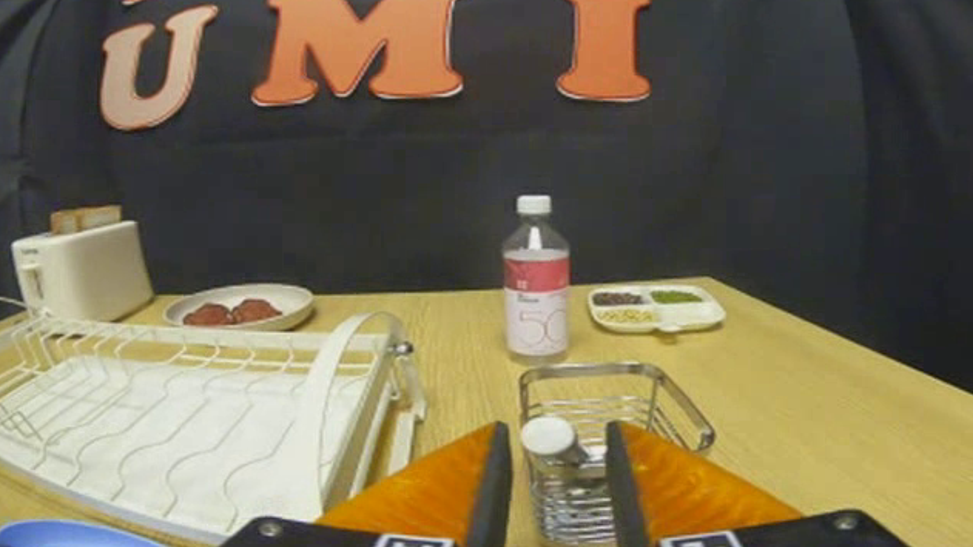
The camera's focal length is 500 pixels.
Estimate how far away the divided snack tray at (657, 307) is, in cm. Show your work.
Actual size: about 15.8 cm
Edges: (588, 309), (723, 309)
Size in pixels = 723 - 588 = 135 px
Distance from the camera = focal length * actual size / size in pixels = 500 * 15.8 / 135 = 58.5 cm
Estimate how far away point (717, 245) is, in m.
0.778
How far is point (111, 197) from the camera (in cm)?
66.7
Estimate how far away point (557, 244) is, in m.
0.436
